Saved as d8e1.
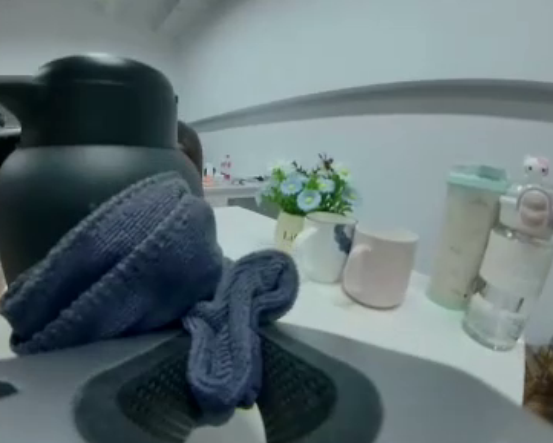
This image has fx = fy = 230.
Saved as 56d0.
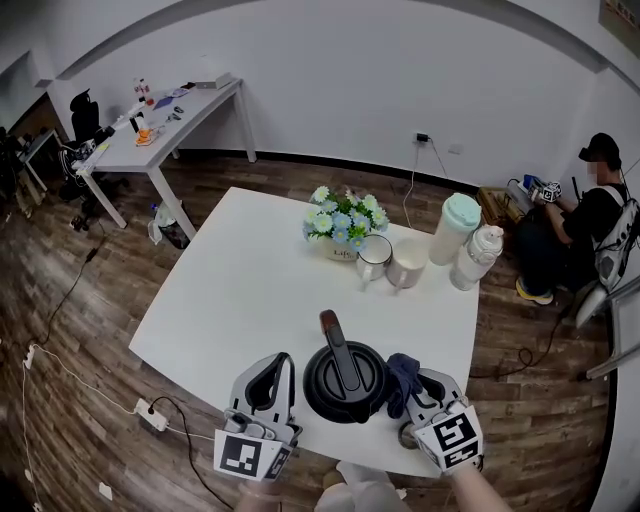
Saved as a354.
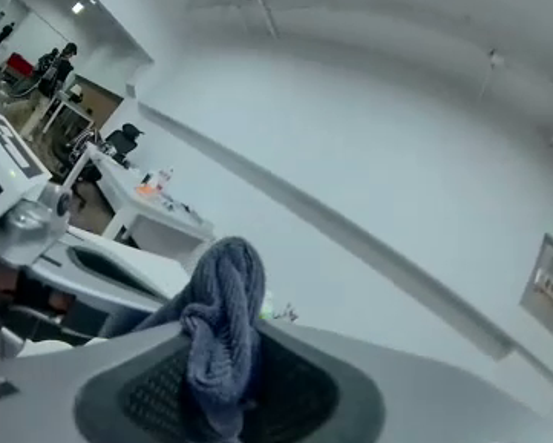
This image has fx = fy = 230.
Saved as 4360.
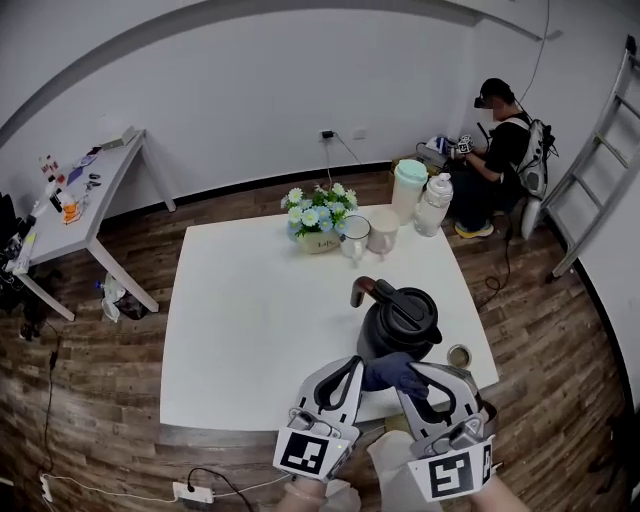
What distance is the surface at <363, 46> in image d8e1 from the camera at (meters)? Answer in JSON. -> {"value_m": 1.35}
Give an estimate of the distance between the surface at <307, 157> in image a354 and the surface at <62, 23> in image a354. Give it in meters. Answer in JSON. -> {"value_m": 5.38}
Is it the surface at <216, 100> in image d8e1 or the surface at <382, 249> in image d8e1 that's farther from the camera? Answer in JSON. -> {"value": "surface at <216, 100> in image d8e1"}
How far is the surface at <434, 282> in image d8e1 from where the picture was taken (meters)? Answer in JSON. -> {"value_m": 0.31}
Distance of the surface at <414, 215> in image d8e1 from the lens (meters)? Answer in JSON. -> {"value_m": 1.44}
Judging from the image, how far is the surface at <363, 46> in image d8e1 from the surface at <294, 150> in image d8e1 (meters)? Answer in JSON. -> {"value_m": 0.98}
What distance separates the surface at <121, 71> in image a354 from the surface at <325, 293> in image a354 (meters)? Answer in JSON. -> {"value_m": 4.66}
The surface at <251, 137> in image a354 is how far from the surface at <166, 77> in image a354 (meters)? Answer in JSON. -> {"value_m": 2.10}
